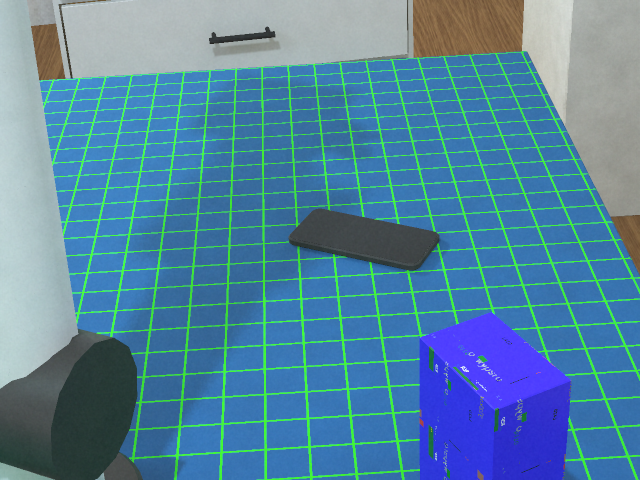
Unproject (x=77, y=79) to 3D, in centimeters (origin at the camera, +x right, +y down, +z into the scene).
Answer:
(-34.2, -22.7, 169.3)

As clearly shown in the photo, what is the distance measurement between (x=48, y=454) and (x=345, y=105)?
0.868 meters

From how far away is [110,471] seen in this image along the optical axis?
93.8cm

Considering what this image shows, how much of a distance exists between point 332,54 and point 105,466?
1415 mm

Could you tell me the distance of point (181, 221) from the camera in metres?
1.337

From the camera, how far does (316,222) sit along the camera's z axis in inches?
51.40

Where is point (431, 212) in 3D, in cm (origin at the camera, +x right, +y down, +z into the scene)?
(12.4, -3.0, 132.9)

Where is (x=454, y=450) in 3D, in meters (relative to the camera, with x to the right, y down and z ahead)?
(0.094, 0.147, 0.837)

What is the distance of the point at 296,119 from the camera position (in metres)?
1.549

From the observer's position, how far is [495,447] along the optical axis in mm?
784

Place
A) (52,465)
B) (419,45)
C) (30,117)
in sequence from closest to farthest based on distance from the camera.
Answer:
1. (30,117)
2. (52,465)
3. (419,45)

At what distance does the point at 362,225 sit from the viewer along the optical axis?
4.250ft

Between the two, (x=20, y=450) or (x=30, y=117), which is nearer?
(x=30, y=117)

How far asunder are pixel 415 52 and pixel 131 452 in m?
2.655

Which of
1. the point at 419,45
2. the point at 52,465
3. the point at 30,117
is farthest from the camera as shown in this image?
the point at 419,45

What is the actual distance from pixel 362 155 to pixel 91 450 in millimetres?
692

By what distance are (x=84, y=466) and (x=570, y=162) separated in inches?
30.60

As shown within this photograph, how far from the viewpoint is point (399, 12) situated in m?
2.158

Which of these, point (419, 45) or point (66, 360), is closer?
point (66, 360)

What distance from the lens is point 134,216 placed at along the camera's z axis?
135.2 cm

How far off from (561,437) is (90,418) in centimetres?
32.5

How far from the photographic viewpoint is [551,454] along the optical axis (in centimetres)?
81.5

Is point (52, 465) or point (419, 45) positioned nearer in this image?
point (52, 465)
